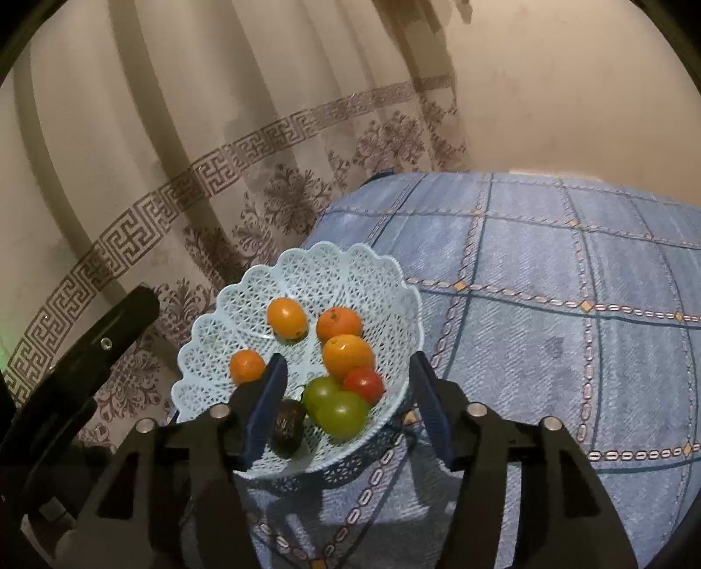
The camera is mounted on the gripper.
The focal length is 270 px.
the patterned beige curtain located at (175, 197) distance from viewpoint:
29.5 centimetres
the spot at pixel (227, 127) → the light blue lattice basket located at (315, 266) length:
27.1 centimetres
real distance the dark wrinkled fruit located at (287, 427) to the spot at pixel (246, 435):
8.5 centimetres
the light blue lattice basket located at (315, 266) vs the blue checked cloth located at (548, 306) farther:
the light blue lattice basket
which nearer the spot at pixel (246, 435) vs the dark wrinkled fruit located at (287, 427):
the spot at pixel (246, 435)
